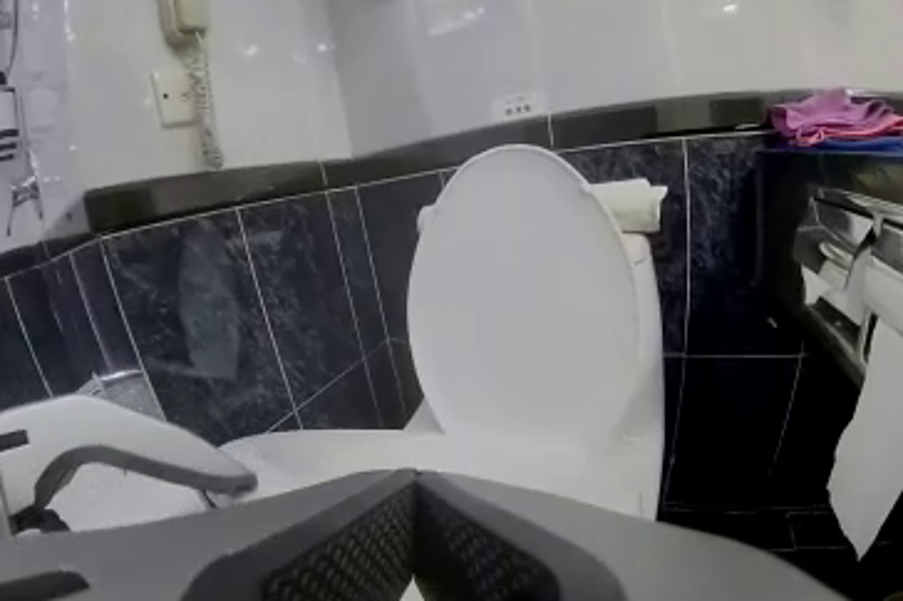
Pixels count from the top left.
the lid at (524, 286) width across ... 12.9 inches
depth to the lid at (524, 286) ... 20.5 inches
